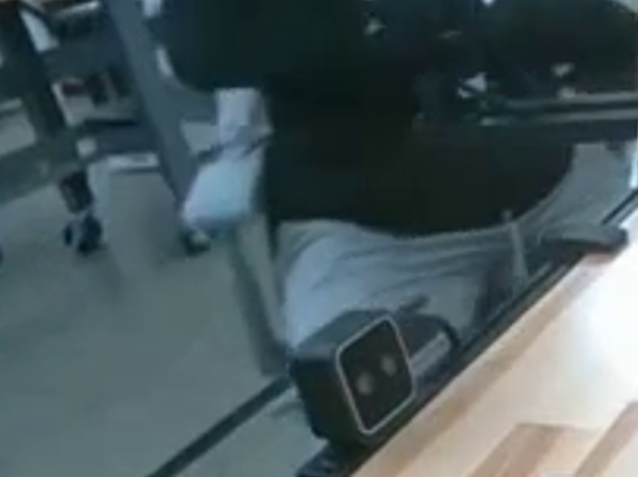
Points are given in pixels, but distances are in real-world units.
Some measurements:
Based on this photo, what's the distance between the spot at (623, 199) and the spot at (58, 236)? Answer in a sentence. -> The actual distance between the spot at (623, 199) and the spot at (58, 236) is close to 3.62 metres.
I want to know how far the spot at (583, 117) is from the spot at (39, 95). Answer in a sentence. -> The distance of the spot at (583, 117) from the spot at (39, 95) is about 3.02 metres.
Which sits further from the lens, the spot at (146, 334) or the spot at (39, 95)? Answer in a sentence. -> Between the spot at (39, 95) and the spot at (146, 334), the one lying at greater depth is the spot at (39, 95).
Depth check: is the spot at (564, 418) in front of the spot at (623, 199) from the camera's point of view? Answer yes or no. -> yes
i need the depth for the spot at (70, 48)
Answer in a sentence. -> Relative to the camera, the spot at (70, 48) sits at a depth of 3.58 metres.
